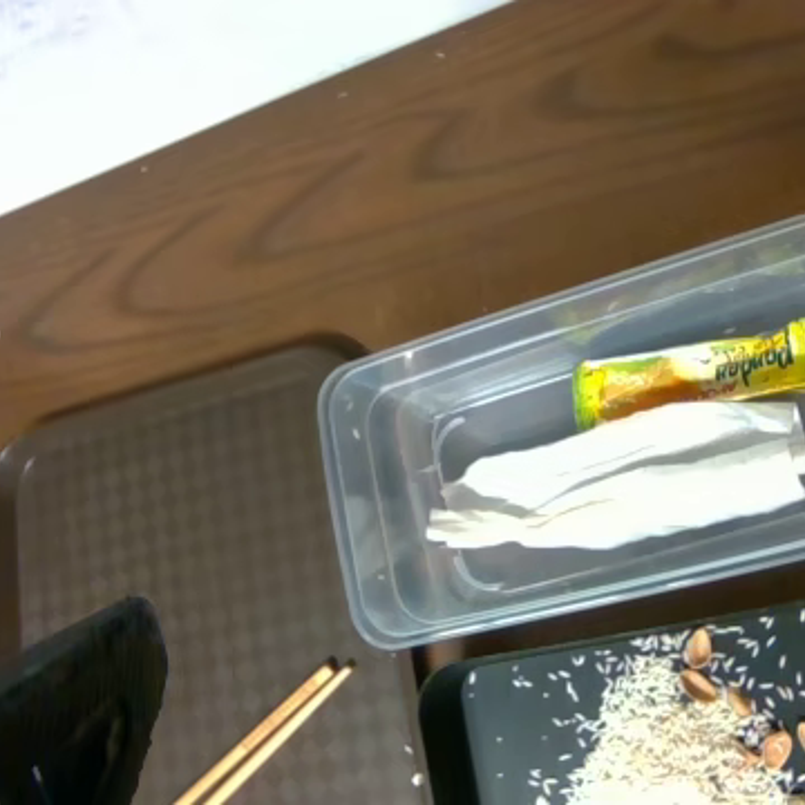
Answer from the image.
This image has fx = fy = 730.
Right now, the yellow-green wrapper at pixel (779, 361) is 31 centimeters from the gripper tips.
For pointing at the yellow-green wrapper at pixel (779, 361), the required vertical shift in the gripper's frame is down.
